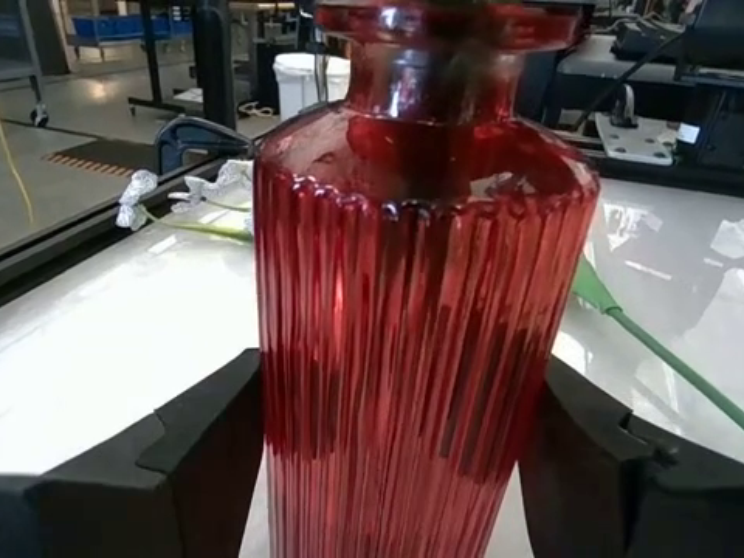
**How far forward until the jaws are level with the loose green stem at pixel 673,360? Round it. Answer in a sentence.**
The forward distance from the fingertips along the approach axis to the loose green stem at pixel 673,360 is 0.08 meters.

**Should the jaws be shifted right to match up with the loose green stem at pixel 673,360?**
yes

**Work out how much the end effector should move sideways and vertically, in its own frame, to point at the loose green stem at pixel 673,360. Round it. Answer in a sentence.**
The alignment correction needed for the loose green stem at pixel 673,360 in the gripper's frame is 0.13 meters to the right and 0.04 meters down.

